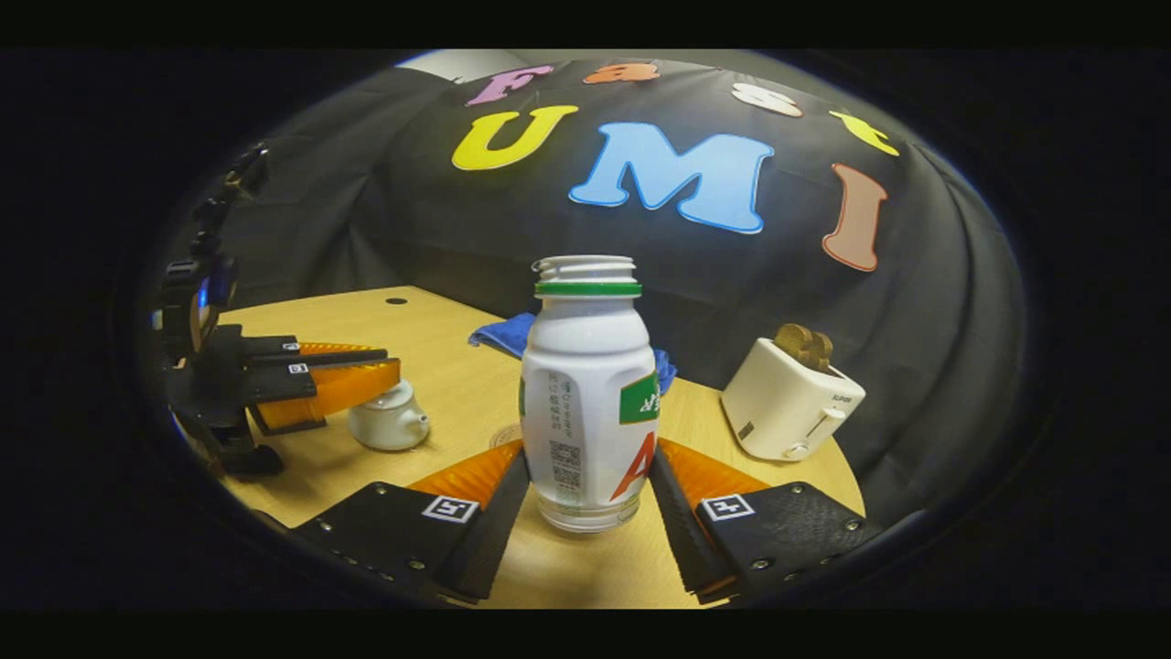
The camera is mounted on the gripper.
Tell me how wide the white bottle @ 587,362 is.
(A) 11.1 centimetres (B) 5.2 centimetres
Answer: B
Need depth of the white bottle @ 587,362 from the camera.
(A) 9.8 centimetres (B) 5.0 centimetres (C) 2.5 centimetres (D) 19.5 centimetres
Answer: A
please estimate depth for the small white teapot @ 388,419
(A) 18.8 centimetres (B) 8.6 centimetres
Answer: A
